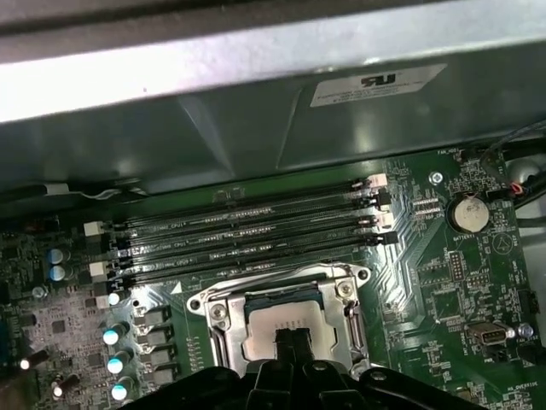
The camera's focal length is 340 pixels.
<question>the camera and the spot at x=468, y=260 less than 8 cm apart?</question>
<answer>No</answer>
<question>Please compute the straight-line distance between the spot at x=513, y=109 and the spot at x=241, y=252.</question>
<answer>~14.3 cm</answer>
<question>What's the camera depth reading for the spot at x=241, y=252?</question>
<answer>~18.9 cm</answer>
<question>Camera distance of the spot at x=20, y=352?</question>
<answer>~18.3 cm</answer>
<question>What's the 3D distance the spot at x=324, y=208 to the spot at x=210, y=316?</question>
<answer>~8.7 cm</answer>
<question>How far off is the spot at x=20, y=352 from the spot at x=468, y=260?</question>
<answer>~25.8 cm</answer>
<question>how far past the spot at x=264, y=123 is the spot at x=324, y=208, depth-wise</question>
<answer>~9.1 cm</answer>
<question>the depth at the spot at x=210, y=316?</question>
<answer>~18.4 cm</answer>
